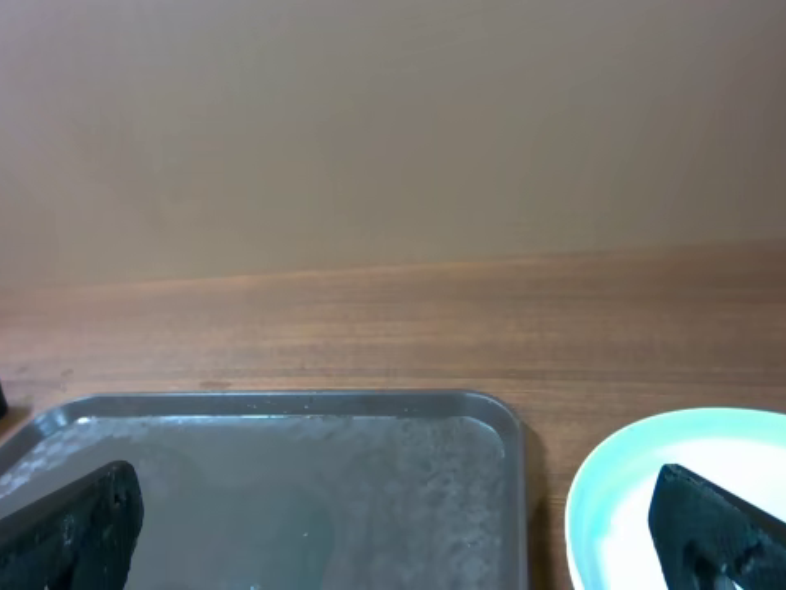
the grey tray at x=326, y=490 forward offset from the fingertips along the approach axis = 179 mm.
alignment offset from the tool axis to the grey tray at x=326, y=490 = Left: 45 mm, then down: 180 mm.
